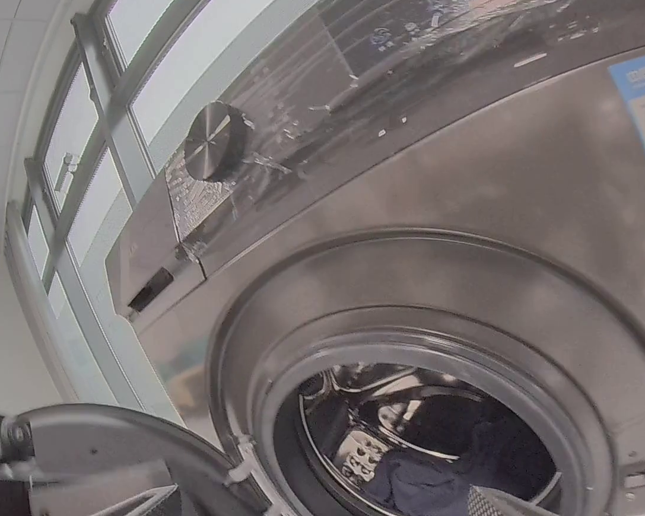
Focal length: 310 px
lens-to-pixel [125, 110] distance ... 1.5 m.
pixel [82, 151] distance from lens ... 1.8 m.
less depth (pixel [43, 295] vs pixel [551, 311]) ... Pixel [551, 311].
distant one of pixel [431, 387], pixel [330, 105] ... Pixel [431, 387].
